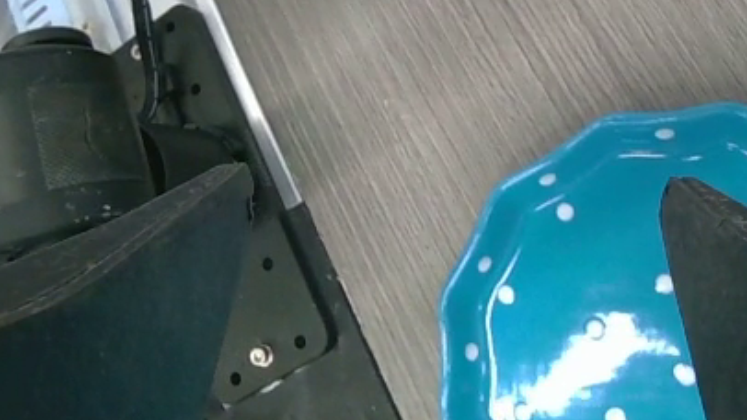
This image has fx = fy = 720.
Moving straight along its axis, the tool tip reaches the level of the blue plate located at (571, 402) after 1.2cm.
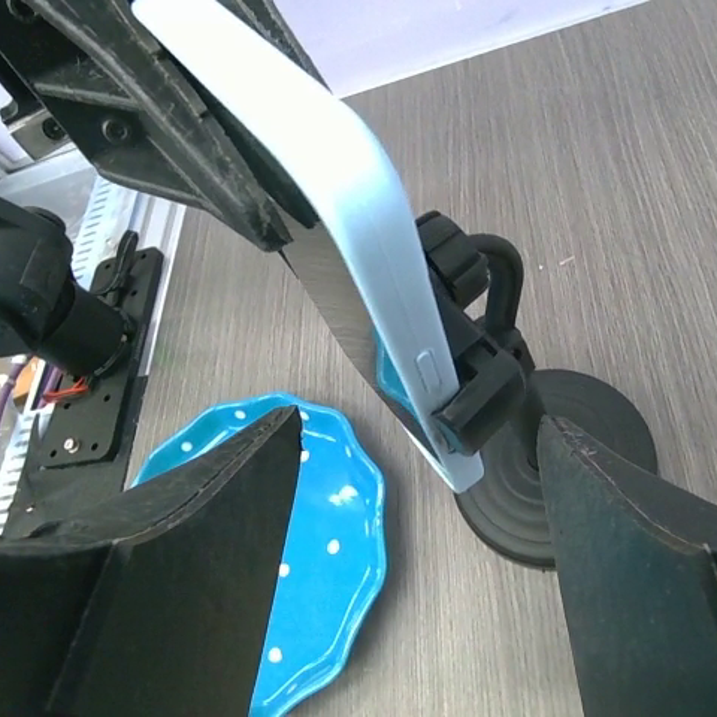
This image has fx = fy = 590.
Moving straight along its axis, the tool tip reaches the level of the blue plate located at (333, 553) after 4.6cm.
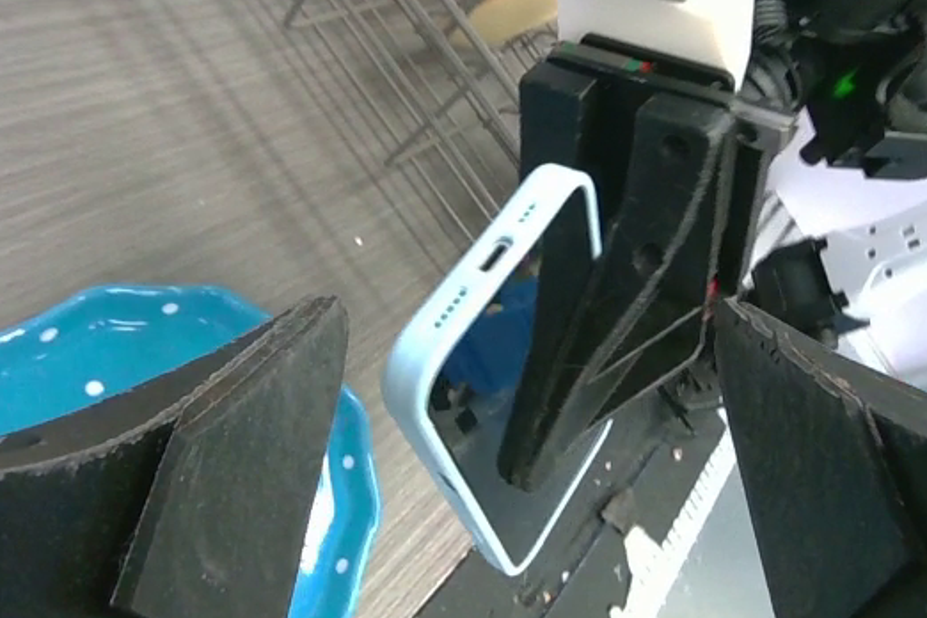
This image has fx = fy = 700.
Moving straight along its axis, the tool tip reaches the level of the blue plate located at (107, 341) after 8.1cm.
